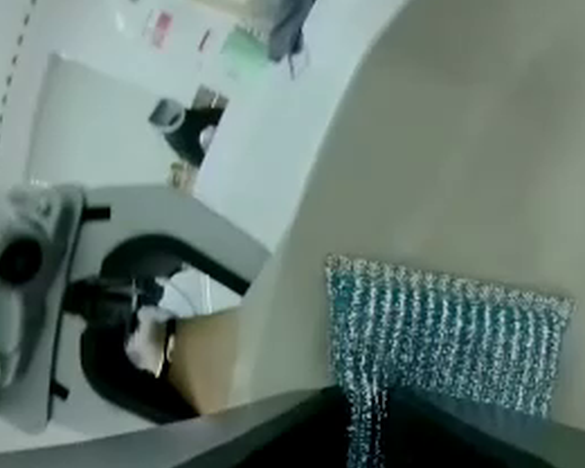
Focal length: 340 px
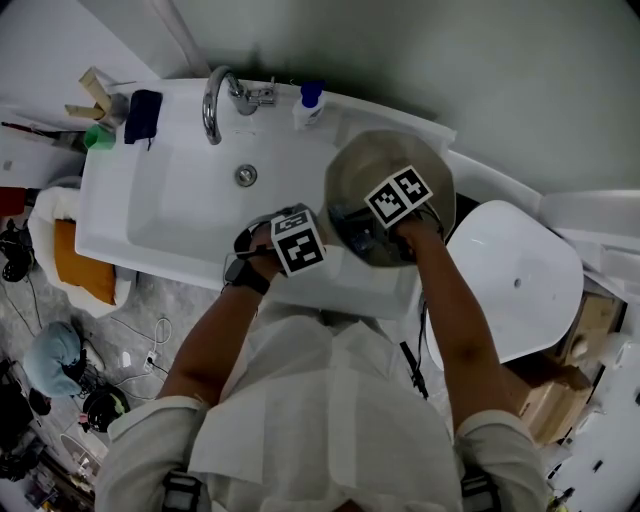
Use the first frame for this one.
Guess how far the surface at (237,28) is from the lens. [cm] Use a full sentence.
Along the camera's viewing axis, the surface at (237,28) is 62.3 cm out.
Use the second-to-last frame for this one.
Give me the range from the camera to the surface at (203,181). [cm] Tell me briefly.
The surface at (203,181) is at a depth of 78.8 cm.
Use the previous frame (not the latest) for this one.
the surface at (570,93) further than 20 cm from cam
No
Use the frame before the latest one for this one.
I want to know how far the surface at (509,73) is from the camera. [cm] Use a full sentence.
The distance from the camera to the surface at (509,73) comes out to 8.7 cm.
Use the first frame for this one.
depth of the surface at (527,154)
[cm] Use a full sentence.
The surface at (527,154) has a depth from the camera of 9.6 cm.
